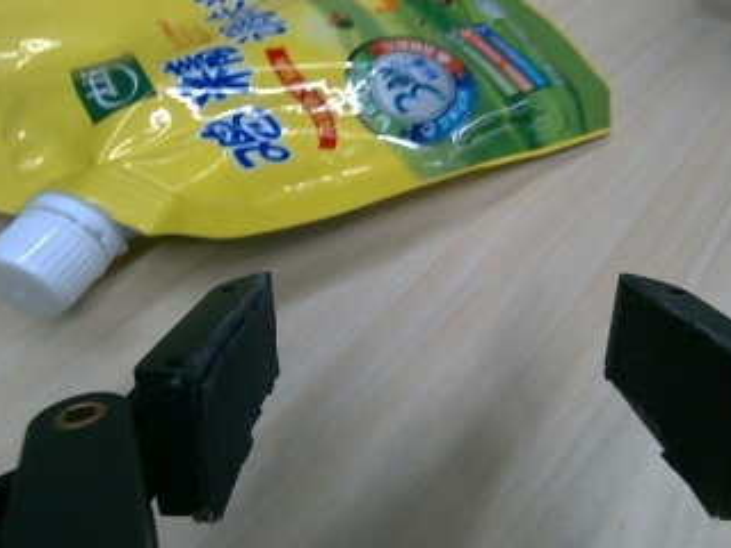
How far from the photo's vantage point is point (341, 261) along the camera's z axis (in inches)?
5.82

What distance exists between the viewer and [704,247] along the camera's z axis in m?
0.16

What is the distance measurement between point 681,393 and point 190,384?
0.07 meters

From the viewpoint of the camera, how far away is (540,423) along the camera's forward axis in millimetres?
126

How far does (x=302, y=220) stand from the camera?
0.14 meters

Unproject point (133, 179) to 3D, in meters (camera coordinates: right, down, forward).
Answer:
(-0.058, -0.024, 0.129)

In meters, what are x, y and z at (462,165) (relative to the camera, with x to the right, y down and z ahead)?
(0.031, -0.034, 0.155)

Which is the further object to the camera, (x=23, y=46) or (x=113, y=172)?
(x=23, y=46)

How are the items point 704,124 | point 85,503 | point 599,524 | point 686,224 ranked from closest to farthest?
point 85,503
point 599,524
point 686,224
point 704,124

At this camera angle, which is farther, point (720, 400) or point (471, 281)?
point (471, 281)

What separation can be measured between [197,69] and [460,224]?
93mm

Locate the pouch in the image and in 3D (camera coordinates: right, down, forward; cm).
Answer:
(279,103), at (-2.5, -5.1, 15.0)

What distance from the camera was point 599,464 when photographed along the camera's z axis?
12.1 cm

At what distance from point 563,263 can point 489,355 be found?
1.64 inches

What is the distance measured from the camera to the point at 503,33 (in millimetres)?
177

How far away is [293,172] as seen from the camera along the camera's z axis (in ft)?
0.47

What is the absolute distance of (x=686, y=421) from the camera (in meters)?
0.07
